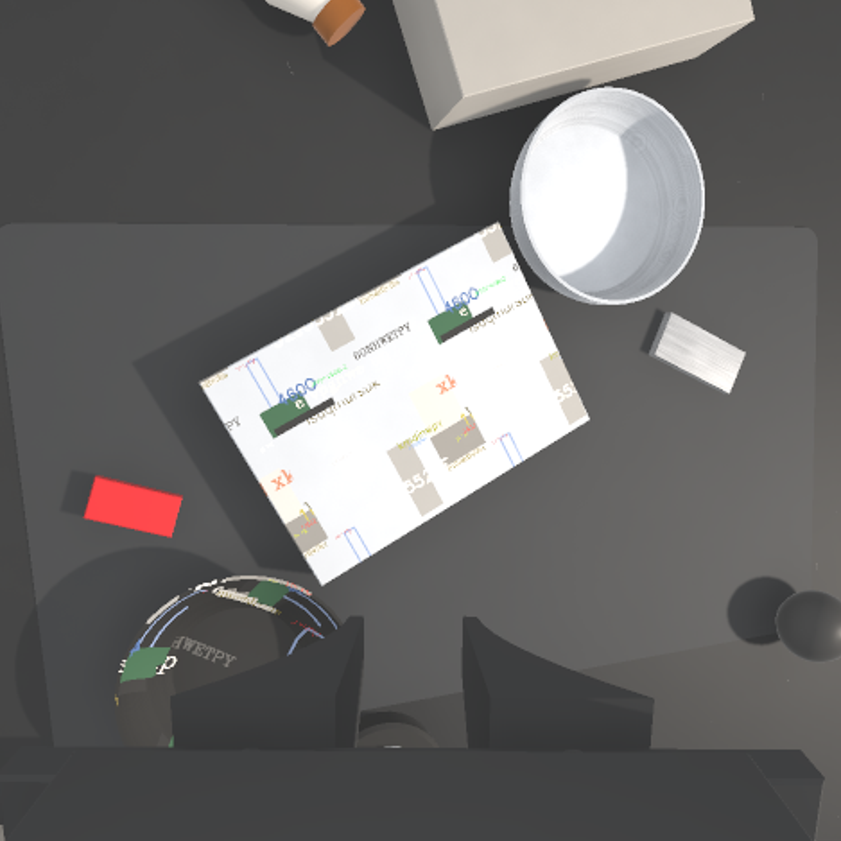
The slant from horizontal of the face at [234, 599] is 46 deg.
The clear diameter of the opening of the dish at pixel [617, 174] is 13.3 cm.
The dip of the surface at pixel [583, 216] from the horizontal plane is 0 deg.
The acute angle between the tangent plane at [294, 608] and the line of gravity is 41 deg.
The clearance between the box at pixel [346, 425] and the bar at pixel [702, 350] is 7.9 cm.
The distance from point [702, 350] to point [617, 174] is 14.4 cm.
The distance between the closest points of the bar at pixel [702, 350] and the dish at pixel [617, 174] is 3.4 cm.
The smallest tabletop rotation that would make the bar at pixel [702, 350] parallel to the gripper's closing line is 23 deg.
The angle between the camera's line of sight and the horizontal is 73 deg.
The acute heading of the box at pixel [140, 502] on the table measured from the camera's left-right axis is 17 deg.
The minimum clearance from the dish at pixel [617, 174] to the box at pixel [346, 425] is 0.9 cm.
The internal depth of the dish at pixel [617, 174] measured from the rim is 3.7 cm.
